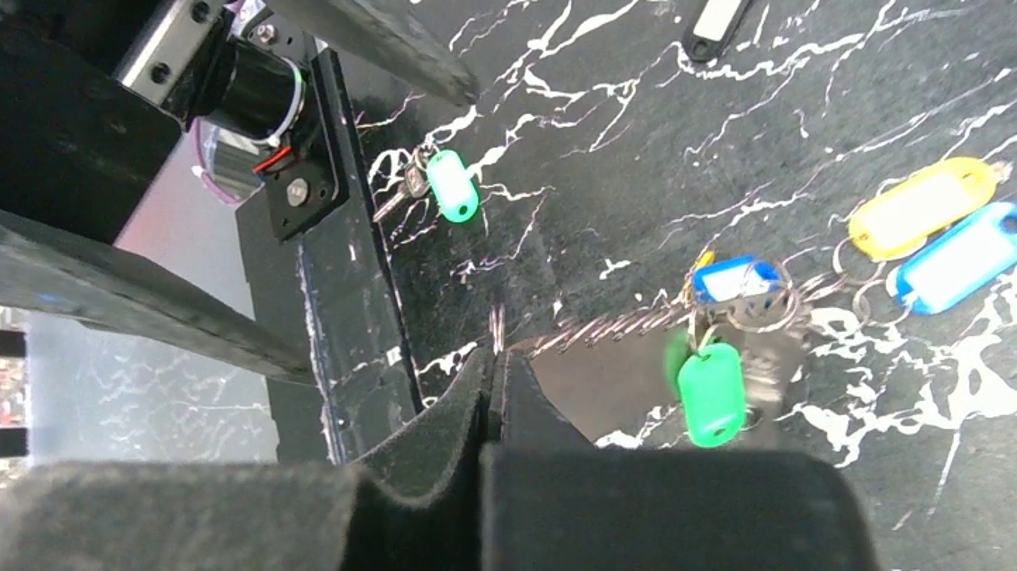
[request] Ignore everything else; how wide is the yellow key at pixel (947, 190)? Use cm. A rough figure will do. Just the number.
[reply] 2
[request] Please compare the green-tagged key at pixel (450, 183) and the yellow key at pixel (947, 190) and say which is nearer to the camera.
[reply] yellow key
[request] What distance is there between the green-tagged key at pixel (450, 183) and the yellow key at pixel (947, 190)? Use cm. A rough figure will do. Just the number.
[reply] 24
